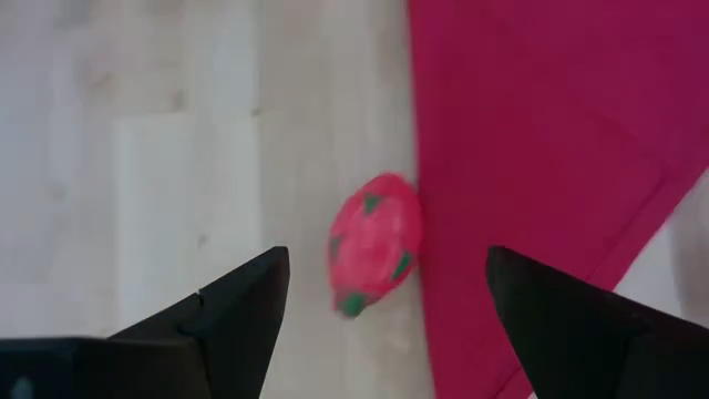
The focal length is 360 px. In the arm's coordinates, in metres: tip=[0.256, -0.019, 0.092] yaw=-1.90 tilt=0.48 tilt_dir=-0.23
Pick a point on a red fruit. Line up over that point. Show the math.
Red fruit: at (374, 231)
Going straight down, the gripper lands at: (386, 259)
Gap right in the image ~ -0.005 m
Gap up in the image ~ 0.013 m
Image right, in the arm's axes = (cos(yaw), sin(yaw)) = (cos(-1.90), sin(-1.90)) = (-0.323, -0.946)
Image up, in the arm's axes = (-sin(yaw), cos(yaw)) = (0.946, -0.323)
Move = gap right * image right + gap up * image up = -0.005 * (-0.323, -0.946) + 0.013 * (0.946, -0.323) = (0.014, 0.001) m
Goal = tip + move = (0.256, -0.019) + (0.014, 0.001) = (0.270, -0.018) m
Distance to move = sqrt(0.014**2 + 0.001**2) = 0.014 m
Lined up to begin with (within 0.02 m)? 0.014 < 0.02, so yes
